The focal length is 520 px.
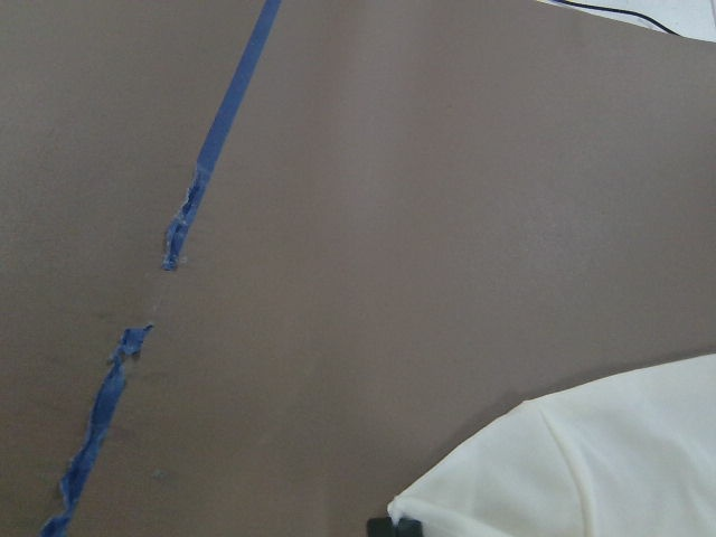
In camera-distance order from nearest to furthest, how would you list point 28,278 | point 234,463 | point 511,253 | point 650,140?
point 234,463 → point 28,278 → point 511,253 → point 650,140

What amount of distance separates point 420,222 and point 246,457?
0.461 ft

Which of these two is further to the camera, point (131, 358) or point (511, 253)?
point (511, 253)

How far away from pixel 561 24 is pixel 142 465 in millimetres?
366

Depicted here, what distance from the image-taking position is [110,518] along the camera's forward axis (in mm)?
195

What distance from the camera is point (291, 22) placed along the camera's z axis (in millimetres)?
324

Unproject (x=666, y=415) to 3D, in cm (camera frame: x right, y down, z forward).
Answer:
(14.1, 6.6, 23.8)

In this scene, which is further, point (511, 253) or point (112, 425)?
point (511, 253)

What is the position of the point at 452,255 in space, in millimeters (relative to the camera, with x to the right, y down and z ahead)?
(48, -8, 264)

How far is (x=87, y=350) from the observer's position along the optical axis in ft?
0.728

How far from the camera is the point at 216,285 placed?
9.52 inches

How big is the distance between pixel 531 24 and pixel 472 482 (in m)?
0.299

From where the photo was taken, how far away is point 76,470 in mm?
201

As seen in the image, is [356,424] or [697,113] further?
[697,113]

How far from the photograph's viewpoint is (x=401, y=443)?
219 millimetres

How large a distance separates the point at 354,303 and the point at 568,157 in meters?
0.160

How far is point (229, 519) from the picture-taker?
0.200 m

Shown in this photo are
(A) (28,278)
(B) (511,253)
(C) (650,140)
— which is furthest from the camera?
(C) (650,140)

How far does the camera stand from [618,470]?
0.224m

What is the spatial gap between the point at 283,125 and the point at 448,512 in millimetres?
209

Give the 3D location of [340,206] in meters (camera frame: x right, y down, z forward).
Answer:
(-0.009, -0.034, 0.269)

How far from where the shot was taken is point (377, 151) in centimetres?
28.8

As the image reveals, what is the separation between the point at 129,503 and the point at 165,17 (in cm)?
27.0
